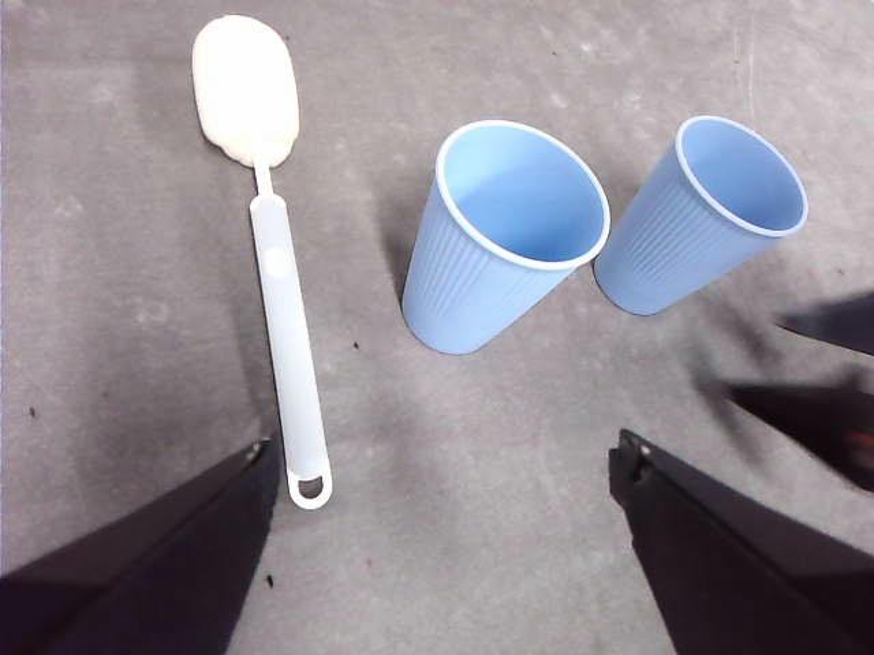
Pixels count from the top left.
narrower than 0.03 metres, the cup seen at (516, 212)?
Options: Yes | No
No
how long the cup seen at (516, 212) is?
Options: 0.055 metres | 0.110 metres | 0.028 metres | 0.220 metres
0.110 metres
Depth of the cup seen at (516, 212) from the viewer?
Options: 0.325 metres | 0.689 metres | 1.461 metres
0.325 metres
